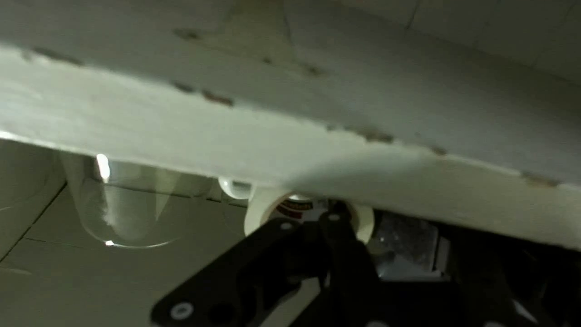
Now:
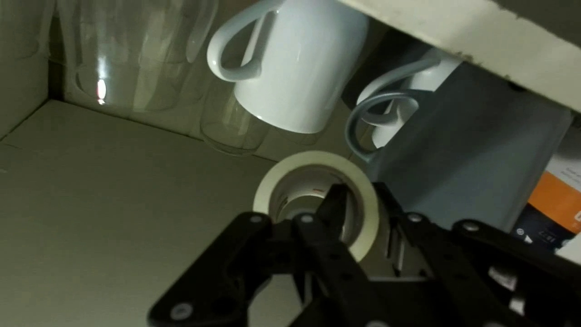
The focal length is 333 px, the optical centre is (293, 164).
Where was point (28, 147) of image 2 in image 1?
[51, 240]
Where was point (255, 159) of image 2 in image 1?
hidden
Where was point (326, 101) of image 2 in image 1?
hidden
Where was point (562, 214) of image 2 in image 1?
out of view
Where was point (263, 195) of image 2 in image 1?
moved
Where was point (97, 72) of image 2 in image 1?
[104, 214]
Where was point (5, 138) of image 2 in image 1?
[29, 231]
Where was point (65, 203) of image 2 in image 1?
[87, 305]
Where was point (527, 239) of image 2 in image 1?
on the gripper
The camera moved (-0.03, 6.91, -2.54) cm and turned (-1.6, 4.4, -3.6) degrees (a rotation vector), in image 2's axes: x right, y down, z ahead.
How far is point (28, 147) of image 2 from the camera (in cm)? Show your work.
Match in image 1: (51, 240)
Lens distortion: small
Corrected for the turn = (51, 240) rotated by (1.6, -4.4, 3.6) degrees = (7, 218)
Disparity in y = 218 - 147 = 71 px
Pixels from centre = 218 - 164 = 54 px
Depth = (focal length * move down - pixels from centre * move ahead) / disparity = (333 * 6.91 - 54 * (-2.54)) / 71 = (2301.03 - (-137.16)) / 71 = 2438.19 / 71 = 34.3 cm
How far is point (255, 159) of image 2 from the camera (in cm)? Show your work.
Match in image 1: hidden, so can't triangulate
Estimated depth: about 49.3 cm
